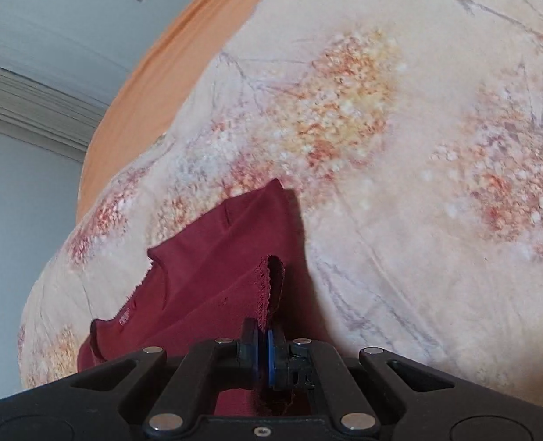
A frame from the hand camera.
Prompt: Compare the depth of point 301,320 and point 82,83; which is closer to the camera?
Response: point 301,320

Prompt: Hey, which is nearer the camera, point 289,136 or point 373,151?
Response: point 373,151

Prompt: What's the camera depth reading for point 154,46? (Unit: cm)
Response: 95.2 cm

